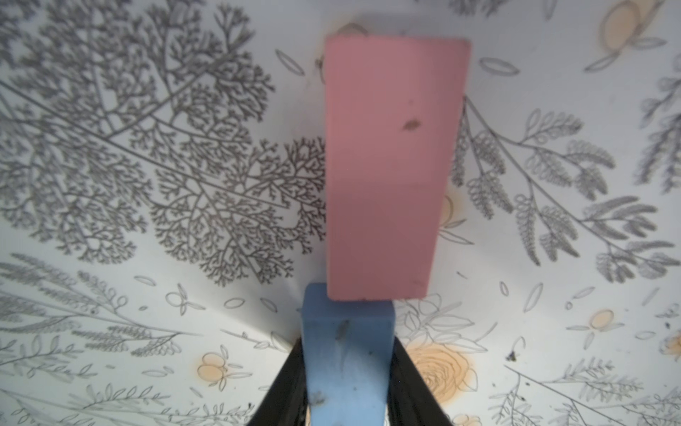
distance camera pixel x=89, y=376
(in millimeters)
97 mm.

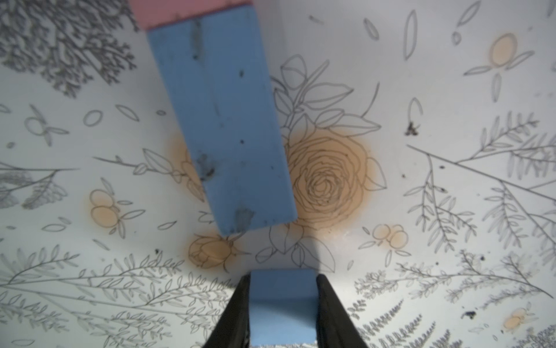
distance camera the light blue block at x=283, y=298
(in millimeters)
82 mm.

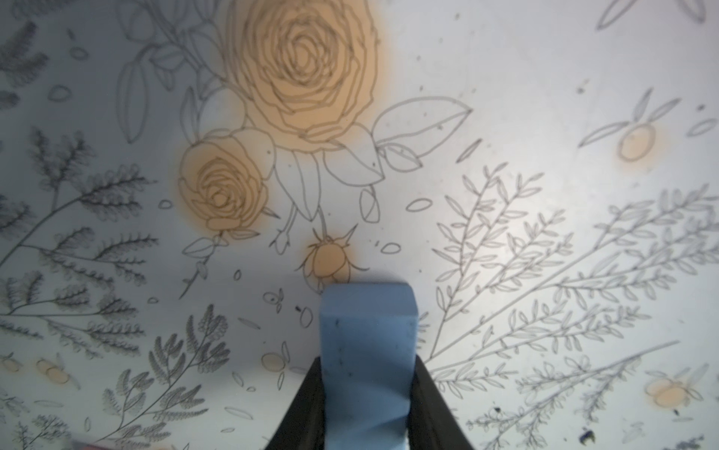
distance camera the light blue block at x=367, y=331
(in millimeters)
73 mm.

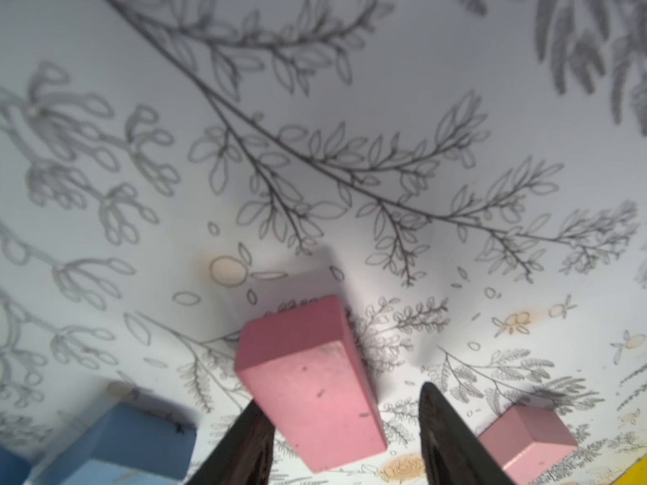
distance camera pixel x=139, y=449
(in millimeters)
89 mm.

